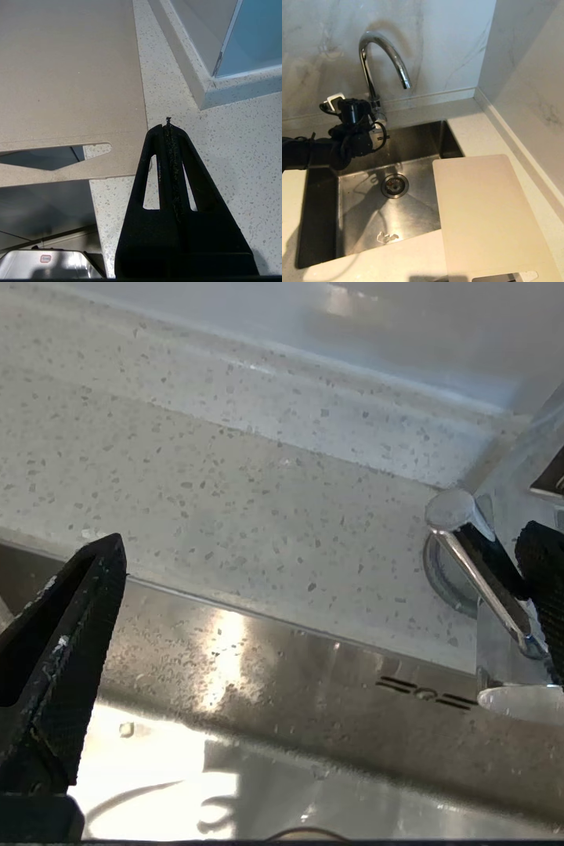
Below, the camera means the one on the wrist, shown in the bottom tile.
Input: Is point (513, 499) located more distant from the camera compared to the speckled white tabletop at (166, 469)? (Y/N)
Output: N
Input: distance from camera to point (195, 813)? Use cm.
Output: approximately 38.0 centimeters
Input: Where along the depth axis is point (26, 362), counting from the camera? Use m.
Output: approximately 0.286 meters
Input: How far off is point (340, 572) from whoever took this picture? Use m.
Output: approximately 0.266 meters
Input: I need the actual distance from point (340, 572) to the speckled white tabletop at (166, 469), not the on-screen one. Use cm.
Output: approximately 10.9 centimeters
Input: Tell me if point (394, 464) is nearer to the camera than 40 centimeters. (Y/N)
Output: Y
